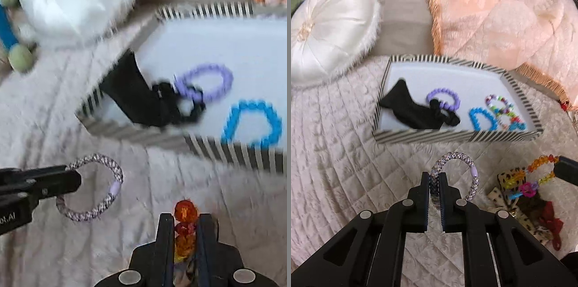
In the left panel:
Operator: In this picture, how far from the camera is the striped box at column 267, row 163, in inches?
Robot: 8.0
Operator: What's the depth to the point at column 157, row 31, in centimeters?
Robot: 40.5
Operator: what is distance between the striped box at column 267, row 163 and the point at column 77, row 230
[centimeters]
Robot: 18.3
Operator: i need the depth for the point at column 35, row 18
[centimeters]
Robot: 53.3
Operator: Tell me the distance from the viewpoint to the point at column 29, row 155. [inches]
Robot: 14.4
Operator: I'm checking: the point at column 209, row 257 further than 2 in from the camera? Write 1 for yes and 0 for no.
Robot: 1
